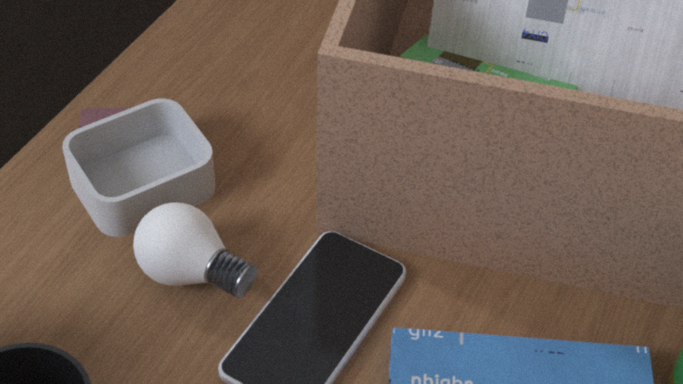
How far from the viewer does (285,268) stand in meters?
0.772

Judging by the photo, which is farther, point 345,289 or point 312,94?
point 312,94

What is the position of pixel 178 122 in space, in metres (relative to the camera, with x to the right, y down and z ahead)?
(-0.123, -0.053, 0.831)

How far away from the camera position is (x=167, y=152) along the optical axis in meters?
0.839

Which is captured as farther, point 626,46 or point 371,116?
point 626,46

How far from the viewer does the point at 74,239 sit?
784 millimetres

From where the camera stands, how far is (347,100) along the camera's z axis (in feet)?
2.267

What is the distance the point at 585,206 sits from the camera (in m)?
0.707

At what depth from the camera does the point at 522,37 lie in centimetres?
79.2

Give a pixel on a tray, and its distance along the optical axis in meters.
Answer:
(137,162), 0.832 meters

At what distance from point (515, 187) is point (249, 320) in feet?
0.654

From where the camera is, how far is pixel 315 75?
0.907 m

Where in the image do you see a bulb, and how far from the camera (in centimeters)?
[189,251], 72.2 centimeters

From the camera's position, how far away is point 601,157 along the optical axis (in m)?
0.672

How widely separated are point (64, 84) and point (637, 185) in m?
0.937

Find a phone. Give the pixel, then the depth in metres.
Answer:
(315, 315), 0.735 metres

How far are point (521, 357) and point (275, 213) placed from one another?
21.2 centimetres

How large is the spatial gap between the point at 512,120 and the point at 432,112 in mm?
50

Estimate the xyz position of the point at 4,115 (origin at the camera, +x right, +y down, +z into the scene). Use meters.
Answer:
(-0.412, -0.094, 1.342)
